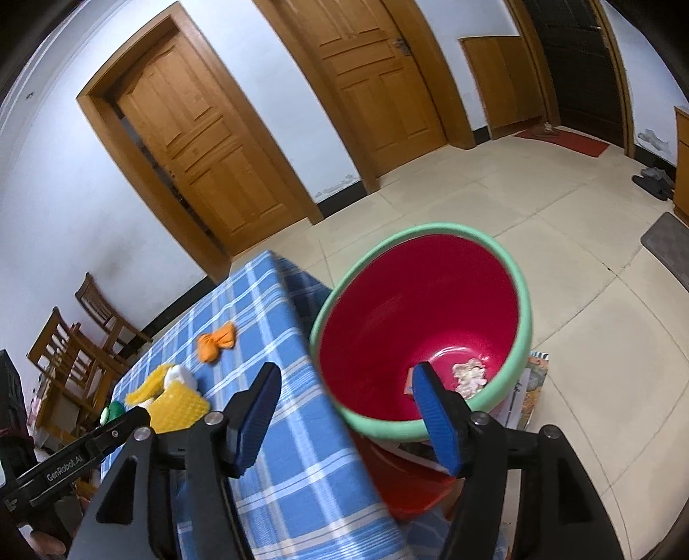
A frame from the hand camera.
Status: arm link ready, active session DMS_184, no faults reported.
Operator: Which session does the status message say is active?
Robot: The active session is DMS_184.
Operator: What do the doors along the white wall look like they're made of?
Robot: They look like they're made of wood.
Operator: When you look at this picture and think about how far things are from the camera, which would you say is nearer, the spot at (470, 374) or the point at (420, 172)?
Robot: the spot at (470, 374)
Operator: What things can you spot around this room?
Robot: Doors, chairs, a checked tablecloth, a red-and-green bin, a red mat, shoes, gripper arms
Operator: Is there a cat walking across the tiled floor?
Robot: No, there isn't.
